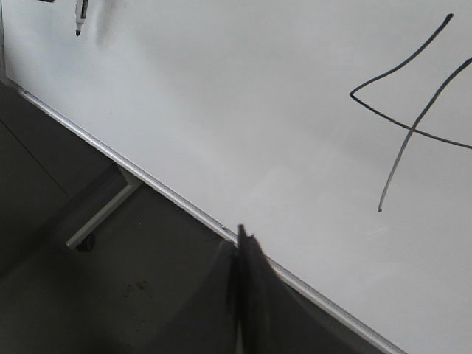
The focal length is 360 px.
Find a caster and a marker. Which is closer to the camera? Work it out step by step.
Caster: pixel (85, 244), depth ≈ 125.9 cm
Marker: pixel (78, 18), depth ≈ 52.5 cm
Comparison: 52.5 < 125.9
Closer to the camera: marker
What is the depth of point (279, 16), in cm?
36.3
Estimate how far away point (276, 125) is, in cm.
40.2
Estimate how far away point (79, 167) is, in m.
1.208
